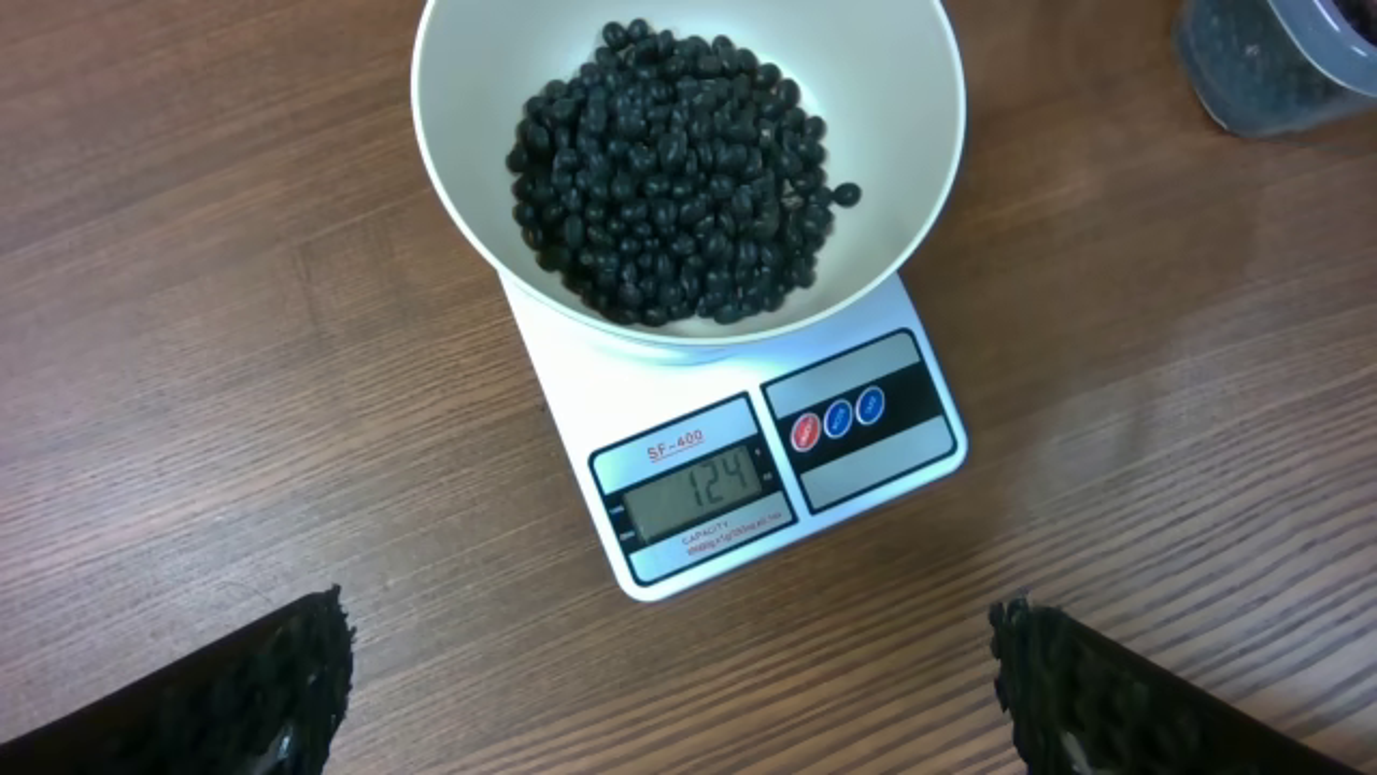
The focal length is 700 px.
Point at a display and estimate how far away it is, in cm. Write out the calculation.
Location: (715, 485)
Endpoints: (631, 520), (753, 467)
Size in the image = √((753 − 631)² + (520 − 467)²) = 133 px
Real size ≈ 5.2 cm
Depth = focal length × real size ÷ size in the image = 700 × 5.2 ÷ 133 = 27.4 cm
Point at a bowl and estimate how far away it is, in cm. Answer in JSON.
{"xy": [868, 52], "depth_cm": 25.0}
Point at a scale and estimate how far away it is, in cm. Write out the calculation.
Location: (743, 448)
Endpoints: (566, 449), (914, 310)
Size in the image = √((914 − 566)² + (449 − 310)²) = 375 px
Real size ≈ 15.0 cm
Depth = focal length × real size ÷ size in the image = 700 × 15.0 ÷ 375 = 28.0 cm
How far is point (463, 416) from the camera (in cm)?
28.8
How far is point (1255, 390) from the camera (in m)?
0.315
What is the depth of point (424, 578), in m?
0.276
